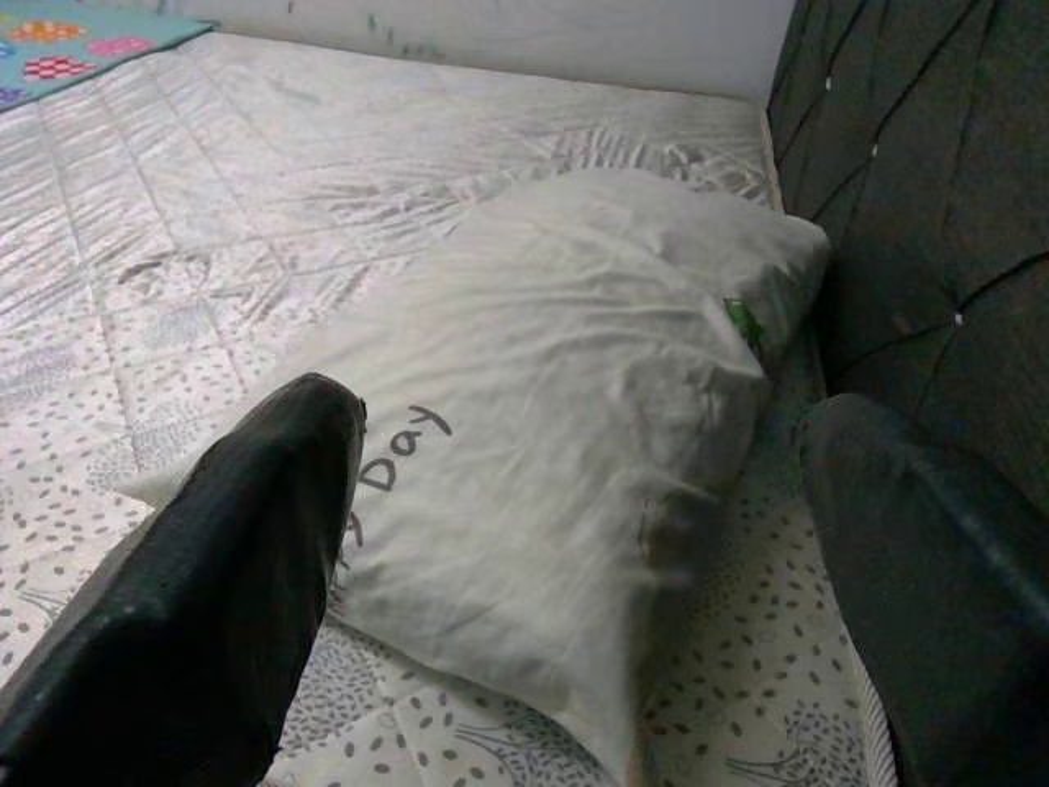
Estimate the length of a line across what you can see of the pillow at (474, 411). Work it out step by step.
Physical span ≈ 30.5 cm
Edge pixels: (300, 345), (714, 503)
Span in pixels = √((714 - 300)² + (503 - 345)²) = 443 px
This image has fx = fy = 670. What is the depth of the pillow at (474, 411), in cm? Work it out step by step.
Depth = focal length · physical span / span in pixels = 670 · 30.5 / 443 = 46.1 cm
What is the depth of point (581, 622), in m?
0.33
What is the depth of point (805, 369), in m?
0.66
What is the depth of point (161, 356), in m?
0.64
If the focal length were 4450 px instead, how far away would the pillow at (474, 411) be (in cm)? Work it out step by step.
Depth = focal length · physical span / span in pixels = 4450 · 30.5 / 443 = 306.4 cm
